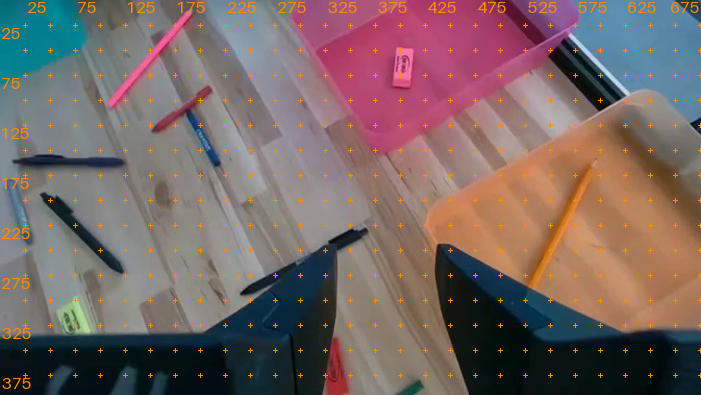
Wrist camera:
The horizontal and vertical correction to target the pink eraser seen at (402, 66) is 4.3cm to the right and 5.4cm up.
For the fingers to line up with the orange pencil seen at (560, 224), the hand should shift 19.7cm to the right.
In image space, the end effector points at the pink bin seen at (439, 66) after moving up.
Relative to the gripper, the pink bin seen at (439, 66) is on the right.
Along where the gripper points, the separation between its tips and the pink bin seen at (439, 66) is 36.1cm.
